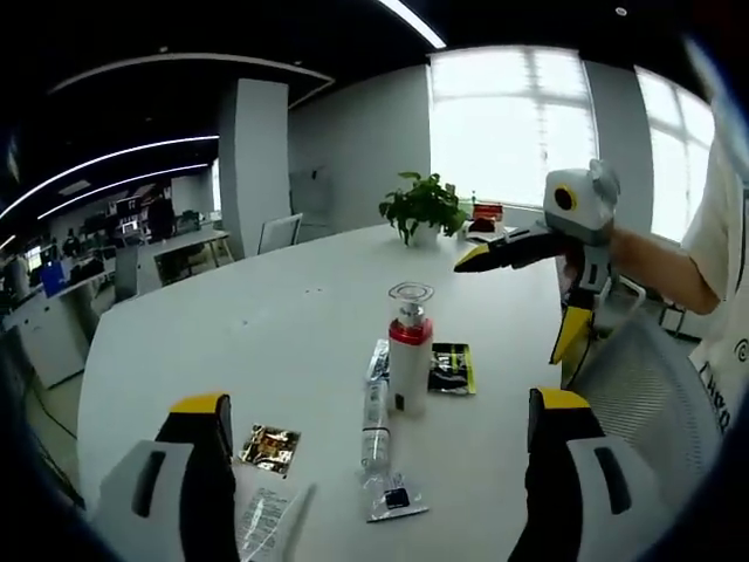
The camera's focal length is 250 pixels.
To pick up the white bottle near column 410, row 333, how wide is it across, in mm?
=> Around 42 mm across.
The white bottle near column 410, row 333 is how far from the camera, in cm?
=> Maybe 23.0 cm.
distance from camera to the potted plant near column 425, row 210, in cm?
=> 96.7 cm or so.
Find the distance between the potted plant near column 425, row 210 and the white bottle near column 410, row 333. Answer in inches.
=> approx 32.4 in
